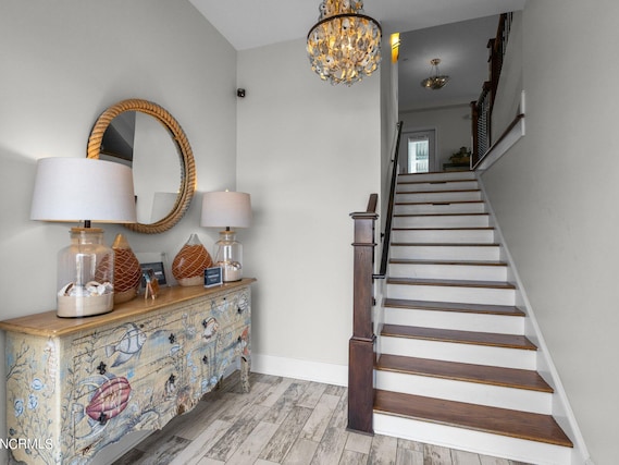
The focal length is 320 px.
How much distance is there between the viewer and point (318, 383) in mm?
2721

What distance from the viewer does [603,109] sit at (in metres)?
1.45

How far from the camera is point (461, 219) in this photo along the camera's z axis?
369 centimetres

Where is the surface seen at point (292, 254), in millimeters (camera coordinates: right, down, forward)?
(-158, 194, 2890)

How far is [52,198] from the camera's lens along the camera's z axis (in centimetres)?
122

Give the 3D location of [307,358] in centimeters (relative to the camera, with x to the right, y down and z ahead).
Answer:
(-2, 110, 281)

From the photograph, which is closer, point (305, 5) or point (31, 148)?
point (31, 148)

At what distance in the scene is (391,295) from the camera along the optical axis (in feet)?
9.67

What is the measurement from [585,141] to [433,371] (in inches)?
62.0

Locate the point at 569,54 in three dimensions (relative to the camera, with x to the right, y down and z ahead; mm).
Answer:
(1419, -969, 1794)

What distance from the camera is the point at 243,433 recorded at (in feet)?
6.57

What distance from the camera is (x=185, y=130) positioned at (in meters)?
2.39

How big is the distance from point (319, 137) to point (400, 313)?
5.34 ft

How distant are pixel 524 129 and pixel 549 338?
1.51 metres

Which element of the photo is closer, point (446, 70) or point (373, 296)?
point (373, 296)

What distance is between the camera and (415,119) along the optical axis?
26.2 ft

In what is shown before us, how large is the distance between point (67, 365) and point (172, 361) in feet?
1.81

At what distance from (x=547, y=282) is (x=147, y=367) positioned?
2.39 meters

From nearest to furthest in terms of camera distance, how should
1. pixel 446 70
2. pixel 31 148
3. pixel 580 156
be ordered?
pixel 31 148 → pixel 580 156 → pixel 446 70

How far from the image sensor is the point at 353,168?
8.94 feet

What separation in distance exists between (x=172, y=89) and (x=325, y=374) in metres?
2.51

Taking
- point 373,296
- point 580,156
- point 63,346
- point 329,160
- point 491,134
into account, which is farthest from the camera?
point 491,134

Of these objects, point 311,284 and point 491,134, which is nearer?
point 311,284
